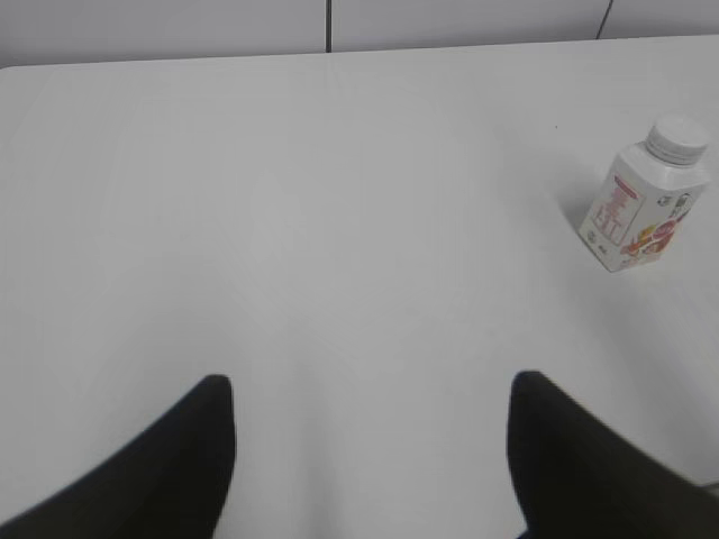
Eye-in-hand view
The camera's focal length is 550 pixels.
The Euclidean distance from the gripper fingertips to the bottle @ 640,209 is 15.2in.
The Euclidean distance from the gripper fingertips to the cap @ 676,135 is 15.5in.
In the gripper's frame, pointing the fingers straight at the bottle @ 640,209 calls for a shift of 8.4in right and 1.9in down.
